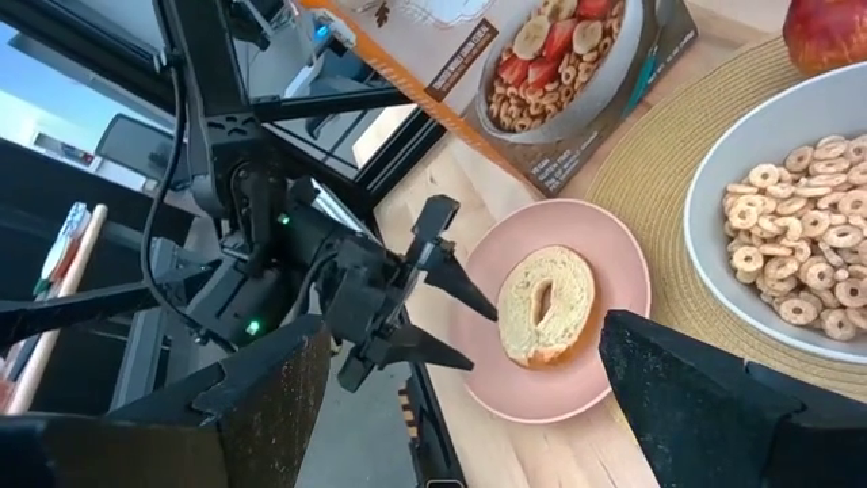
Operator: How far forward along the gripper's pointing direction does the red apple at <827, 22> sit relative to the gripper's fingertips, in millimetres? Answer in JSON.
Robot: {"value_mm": 190}
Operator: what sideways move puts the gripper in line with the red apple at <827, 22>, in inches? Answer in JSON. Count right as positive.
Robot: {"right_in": 8.7}
